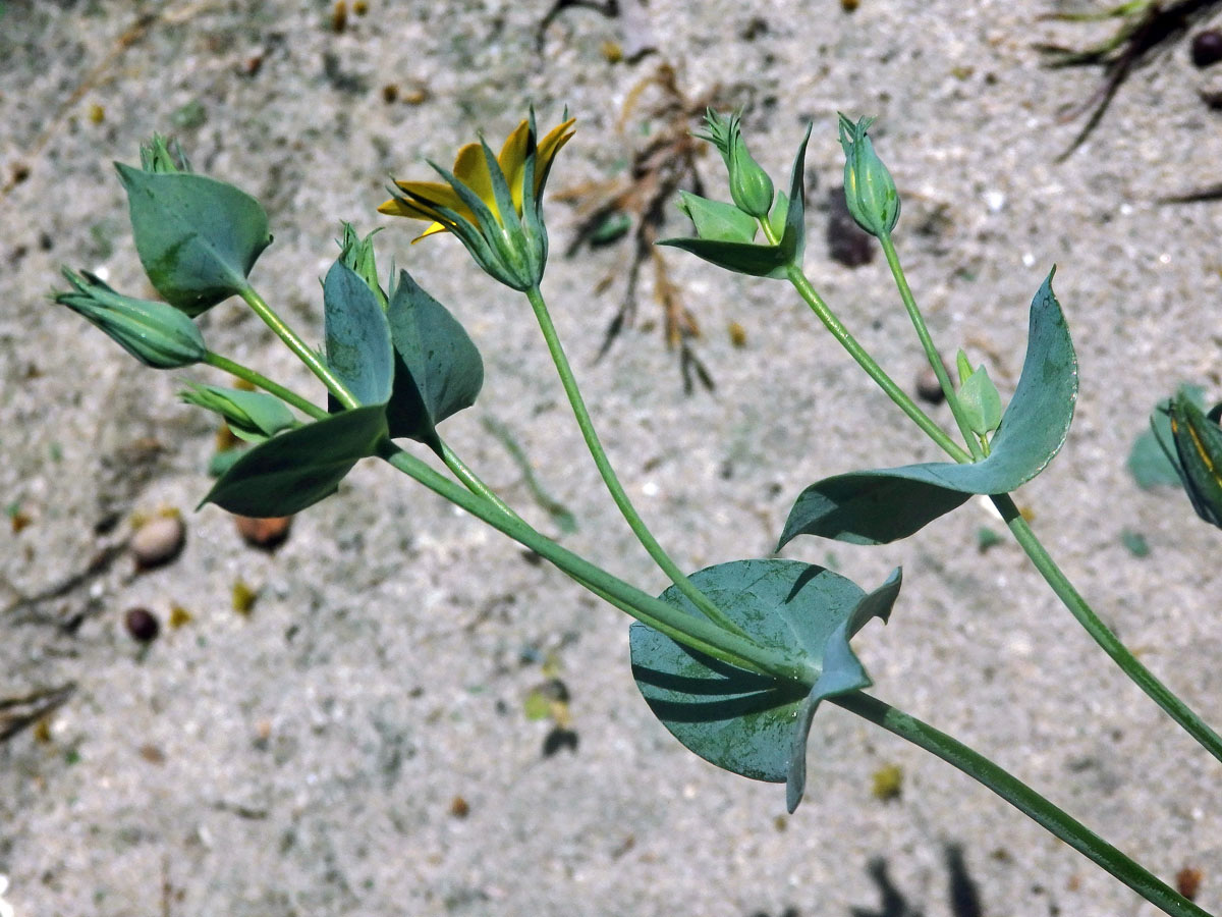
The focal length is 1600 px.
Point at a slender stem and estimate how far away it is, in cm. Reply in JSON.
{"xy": [610, 583], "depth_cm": 15.1}
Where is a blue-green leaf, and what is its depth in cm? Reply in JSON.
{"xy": [951, 482], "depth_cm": 15.5}
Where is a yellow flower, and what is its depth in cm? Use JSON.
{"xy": [481, 181], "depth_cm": 17.3}
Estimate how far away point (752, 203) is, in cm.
17.5
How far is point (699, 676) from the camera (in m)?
0.173
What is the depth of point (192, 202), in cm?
15.9
